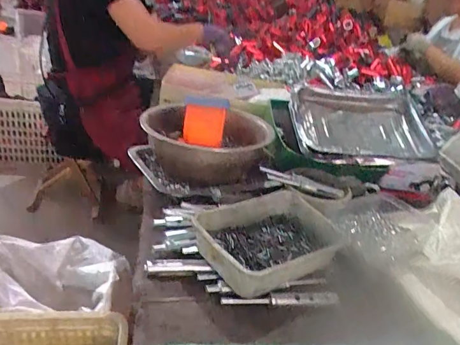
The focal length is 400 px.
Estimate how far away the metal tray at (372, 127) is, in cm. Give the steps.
Opposite edges: (292, 120), (425, 127)
True span ≈ 25.7 cm
Apparent span = √((425 - 292)² + (127 - 120)²) = 133 px
Depth = focal length × true span / apparent span = 400 × 25.7 / 133 = 77.3 cm
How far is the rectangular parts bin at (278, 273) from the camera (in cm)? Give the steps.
Opposite edges: (203, 258), (334, 224)
True span ≈ 17.4 cm
Apparent span = √((334 - 203)² + (258 - 224)²) = 135 px
Depth = focal length × true span / apparent span = 400 × 17.4 / 135 = 51.6 cm
